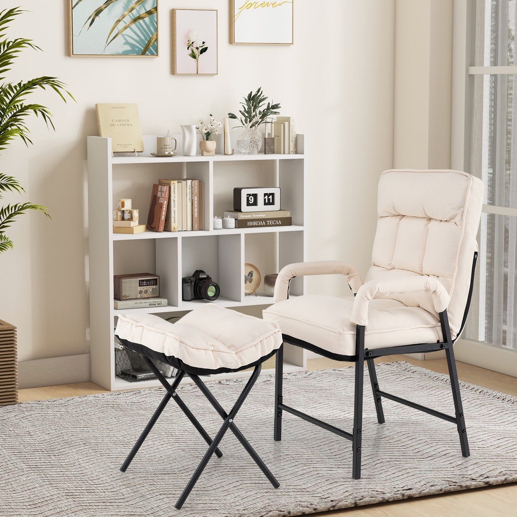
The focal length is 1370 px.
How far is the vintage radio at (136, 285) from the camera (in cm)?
698.6
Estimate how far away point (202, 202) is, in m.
7.098
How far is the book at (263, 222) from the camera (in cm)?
731.4
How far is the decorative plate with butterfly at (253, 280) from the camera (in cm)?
757.7
